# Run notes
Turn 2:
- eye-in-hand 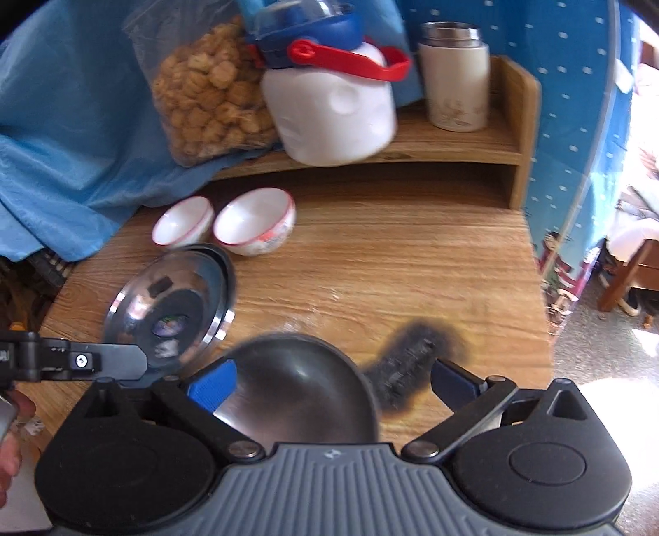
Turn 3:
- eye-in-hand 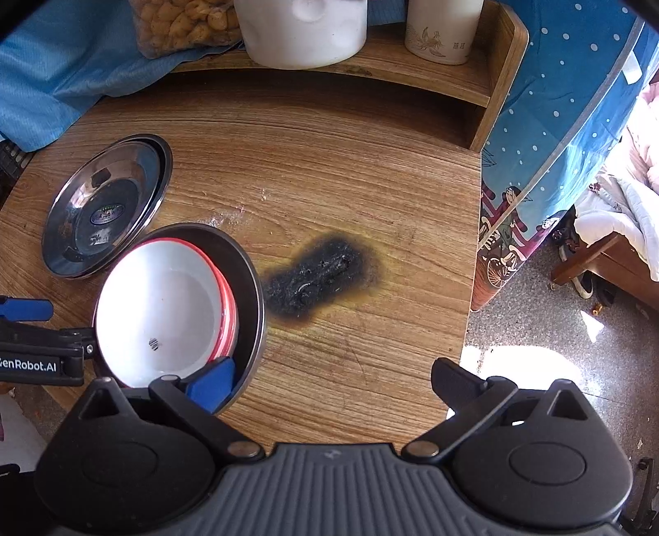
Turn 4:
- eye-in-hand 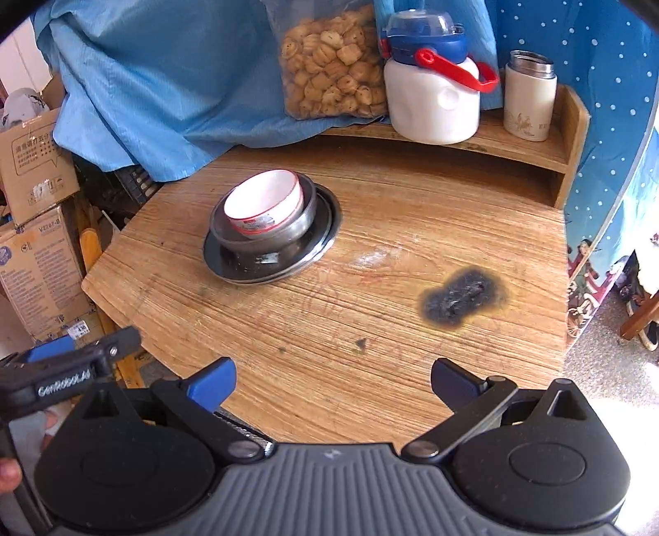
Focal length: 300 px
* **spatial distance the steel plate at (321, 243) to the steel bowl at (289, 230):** 3.5 centimetres
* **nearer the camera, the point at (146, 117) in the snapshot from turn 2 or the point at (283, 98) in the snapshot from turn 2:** the point at (283, 98) in the snapshot from turn 2
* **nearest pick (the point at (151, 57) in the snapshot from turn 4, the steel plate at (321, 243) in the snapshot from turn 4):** the steel plate at (321, 243) in the snapshot from turn 4
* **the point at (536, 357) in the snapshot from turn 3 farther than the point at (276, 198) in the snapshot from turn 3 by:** 64.9 centimetres
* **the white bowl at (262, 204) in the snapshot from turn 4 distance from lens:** 30.3 centimetres
